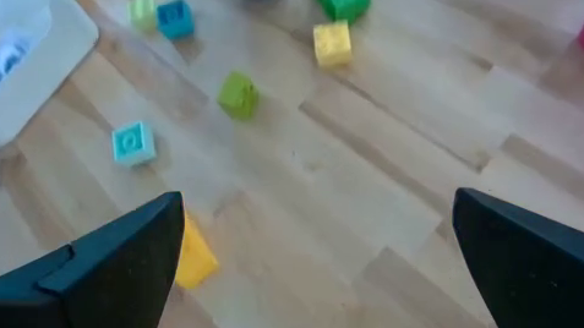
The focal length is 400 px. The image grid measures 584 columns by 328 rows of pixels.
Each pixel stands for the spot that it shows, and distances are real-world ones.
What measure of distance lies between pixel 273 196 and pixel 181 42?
0.207 metres

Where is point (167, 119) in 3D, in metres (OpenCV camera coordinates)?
(-0.124, -0.045, 0.394)

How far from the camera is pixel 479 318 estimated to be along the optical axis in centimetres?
27.5

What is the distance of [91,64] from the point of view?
1.462 feet

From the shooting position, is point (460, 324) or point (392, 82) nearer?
point (460, 324)

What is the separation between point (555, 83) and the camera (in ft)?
1.029

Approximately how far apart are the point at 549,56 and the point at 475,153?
10.5cm

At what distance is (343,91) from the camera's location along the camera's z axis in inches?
14.07

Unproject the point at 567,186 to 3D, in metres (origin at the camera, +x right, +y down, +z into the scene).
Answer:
(0.199, 0.016, 0.288)

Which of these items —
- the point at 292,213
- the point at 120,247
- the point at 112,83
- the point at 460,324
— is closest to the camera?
the point at 120,247

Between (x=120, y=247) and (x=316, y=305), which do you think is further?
(x=316, y=305)

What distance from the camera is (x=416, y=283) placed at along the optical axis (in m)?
0.292

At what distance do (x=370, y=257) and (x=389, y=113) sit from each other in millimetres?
121

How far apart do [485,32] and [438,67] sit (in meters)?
0.052

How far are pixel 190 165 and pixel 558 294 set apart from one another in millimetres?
329

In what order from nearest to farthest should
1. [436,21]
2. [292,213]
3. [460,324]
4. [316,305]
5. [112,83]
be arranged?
[460,324] < [316,305] < [292,213] < [436,21] < [112,83]

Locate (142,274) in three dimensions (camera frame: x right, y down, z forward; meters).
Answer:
(-0.031, 0.023, 0.083)

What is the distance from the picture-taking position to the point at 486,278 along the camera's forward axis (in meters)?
0.095

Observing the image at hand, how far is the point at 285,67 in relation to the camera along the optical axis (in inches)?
14.99

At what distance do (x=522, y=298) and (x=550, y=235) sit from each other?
0.015 m

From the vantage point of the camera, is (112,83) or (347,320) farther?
(112,83)

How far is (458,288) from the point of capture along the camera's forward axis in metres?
0.284

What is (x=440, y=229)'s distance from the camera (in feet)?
0.983
